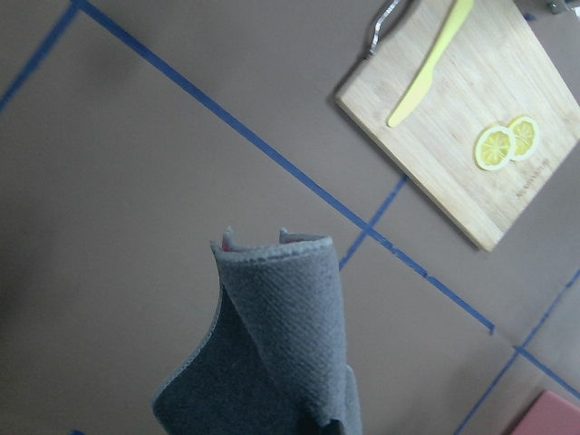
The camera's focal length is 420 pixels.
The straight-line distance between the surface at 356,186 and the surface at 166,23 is twenty-eight centimetres.
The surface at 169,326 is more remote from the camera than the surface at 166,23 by eight centimetres.
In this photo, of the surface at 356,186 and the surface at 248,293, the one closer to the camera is the surface at 248,293.
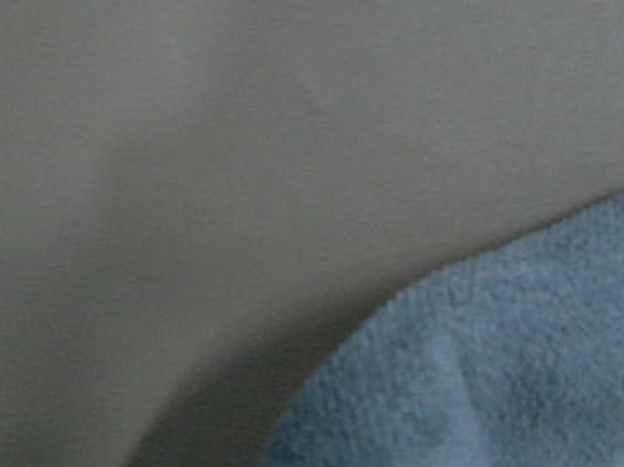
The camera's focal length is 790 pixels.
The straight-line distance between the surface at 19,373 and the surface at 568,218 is thirteen centimetres.
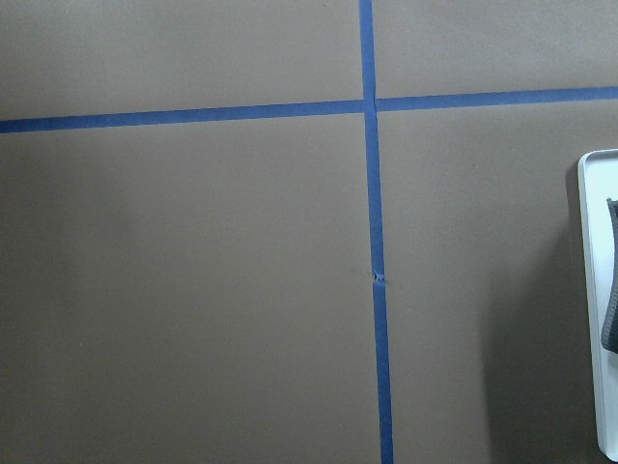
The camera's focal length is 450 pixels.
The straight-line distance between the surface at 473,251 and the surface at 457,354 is eight centimetres.
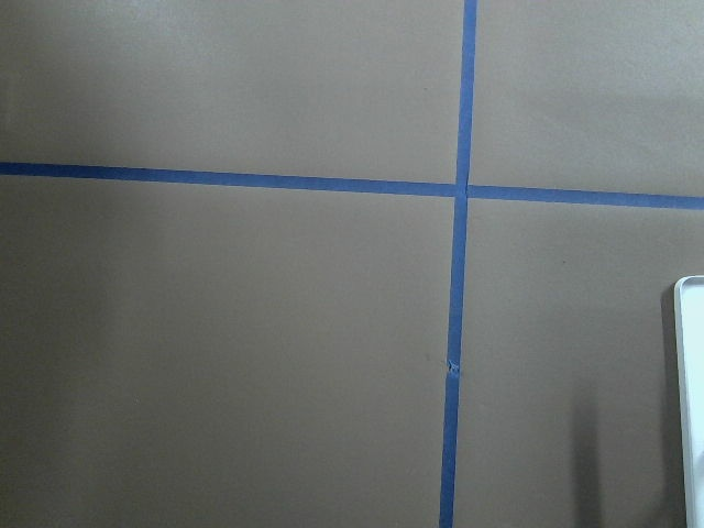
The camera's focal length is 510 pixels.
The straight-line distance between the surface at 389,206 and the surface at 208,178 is fourteen centimetres.
